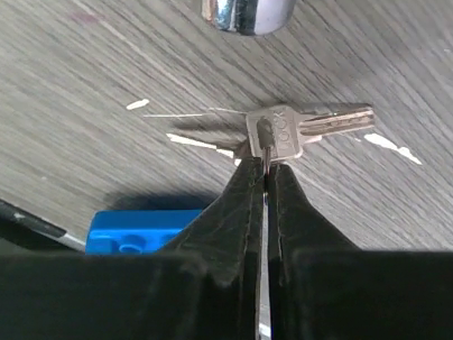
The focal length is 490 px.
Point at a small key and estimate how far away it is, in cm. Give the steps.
Position in the image: (295, 128)
Opposite edges: (248, 139), (374, 114)
Apparent size = sqrt((374 - 248)^2 + (139 - 114)^2) = 128 px
Actual size: about 4.2 cm
Distance = focal length * actual size / apparent size = 490 * 4.2 / 128 = 16.1 cm
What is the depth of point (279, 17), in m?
0.108
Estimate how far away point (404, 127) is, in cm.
16.5
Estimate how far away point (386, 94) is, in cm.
15.4
